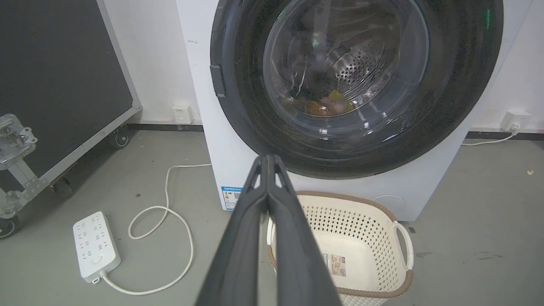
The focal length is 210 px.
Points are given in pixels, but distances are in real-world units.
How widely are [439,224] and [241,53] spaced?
2.566 ft

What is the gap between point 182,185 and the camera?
33.24 inches

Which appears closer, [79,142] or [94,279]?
[94,279]

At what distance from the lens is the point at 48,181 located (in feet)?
2.202

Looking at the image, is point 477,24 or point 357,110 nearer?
point 477,24

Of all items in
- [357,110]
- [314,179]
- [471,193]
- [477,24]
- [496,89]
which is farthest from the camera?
[496,89]

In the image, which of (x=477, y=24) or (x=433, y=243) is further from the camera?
(x=433, y=243)

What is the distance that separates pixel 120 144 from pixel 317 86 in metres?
1.096

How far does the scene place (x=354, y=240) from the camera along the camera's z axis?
61.3 centimetres

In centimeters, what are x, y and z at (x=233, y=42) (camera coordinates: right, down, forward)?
(-6.9, -19.3, 37.5)

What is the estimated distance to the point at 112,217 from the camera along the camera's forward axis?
0.729m

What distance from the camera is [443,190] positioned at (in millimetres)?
764

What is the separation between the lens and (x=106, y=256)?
1.896 feet

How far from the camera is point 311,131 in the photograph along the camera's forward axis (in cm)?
50.5

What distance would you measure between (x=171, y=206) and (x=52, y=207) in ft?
1.630

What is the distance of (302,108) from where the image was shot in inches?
19.33

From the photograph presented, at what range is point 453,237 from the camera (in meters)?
0.615

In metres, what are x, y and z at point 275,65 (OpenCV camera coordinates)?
(0.008, -0.173, 0.431)

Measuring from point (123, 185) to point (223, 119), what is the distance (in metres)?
0.675

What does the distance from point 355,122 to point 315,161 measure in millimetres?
132

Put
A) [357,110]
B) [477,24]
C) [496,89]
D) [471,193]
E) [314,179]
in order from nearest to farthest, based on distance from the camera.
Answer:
[477,24] < [357,110] < [314,179] < [471,193] < [496,89]

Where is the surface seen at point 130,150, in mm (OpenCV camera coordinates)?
(-745, 12, 1079)

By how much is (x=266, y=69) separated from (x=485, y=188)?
3.106 feet
